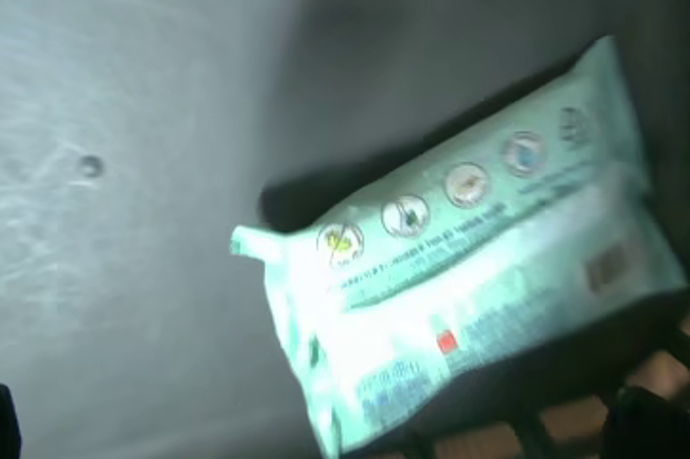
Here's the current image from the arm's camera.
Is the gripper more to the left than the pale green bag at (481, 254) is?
yes
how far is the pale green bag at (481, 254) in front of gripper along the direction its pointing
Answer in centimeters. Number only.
7.9
